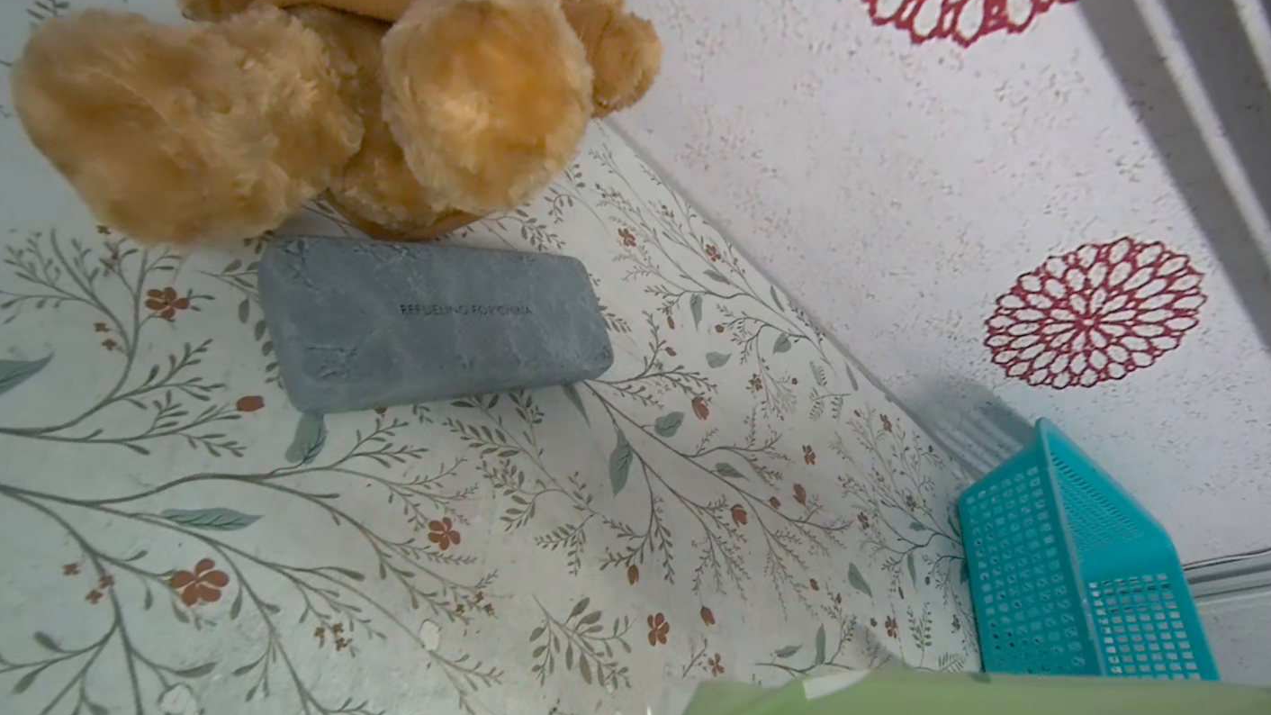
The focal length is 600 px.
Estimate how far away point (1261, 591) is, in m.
0.744
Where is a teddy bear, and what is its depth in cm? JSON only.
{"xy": [392, 69], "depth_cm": 18.2}
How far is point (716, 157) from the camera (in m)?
0.518
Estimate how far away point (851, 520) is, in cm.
48.9
